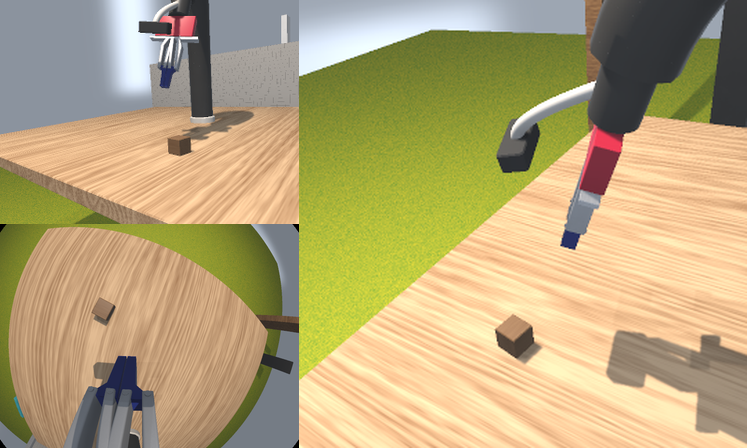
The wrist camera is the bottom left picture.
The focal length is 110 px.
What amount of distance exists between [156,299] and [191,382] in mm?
254

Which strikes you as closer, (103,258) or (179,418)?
(103,258)

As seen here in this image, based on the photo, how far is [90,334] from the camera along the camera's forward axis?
231mm

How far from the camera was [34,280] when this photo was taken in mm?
170

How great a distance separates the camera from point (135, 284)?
237mm

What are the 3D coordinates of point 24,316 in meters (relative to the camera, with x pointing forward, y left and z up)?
(0.177, 0.359, 0.057)

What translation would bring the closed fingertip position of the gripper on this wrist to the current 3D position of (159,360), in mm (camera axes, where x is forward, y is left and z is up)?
(157, -48, -32)

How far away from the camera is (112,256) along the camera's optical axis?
8.47 inches

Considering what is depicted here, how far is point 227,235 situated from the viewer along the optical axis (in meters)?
1.050

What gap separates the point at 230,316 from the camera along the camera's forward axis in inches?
12.14

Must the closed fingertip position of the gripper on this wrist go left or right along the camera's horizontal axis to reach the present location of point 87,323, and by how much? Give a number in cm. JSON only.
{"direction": "left", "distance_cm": 11.6}

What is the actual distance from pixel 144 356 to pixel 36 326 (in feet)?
1.010

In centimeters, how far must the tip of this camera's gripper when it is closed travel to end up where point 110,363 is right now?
15.4

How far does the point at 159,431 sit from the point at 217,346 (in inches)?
14.64

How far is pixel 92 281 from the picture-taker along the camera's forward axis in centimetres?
21.6

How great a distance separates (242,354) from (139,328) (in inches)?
16.89

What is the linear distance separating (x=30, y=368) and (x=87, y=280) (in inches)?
12.42

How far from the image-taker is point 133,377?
8.6 centimetres

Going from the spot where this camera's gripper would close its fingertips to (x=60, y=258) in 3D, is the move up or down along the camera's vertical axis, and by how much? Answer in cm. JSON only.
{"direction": "up", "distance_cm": 23.5}

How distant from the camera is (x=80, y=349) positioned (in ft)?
0.755

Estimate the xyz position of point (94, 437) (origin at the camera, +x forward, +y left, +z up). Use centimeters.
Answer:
(26.9, 20.7, -38.9)

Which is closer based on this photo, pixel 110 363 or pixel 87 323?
pixel 87 323

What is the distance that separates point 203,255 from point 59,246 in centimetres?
142.1

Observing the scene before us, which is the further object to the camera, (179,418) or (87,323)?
(179,418)

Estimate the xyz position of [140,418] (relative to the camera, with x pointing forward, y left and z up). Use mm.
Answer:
(289, 29, -259)
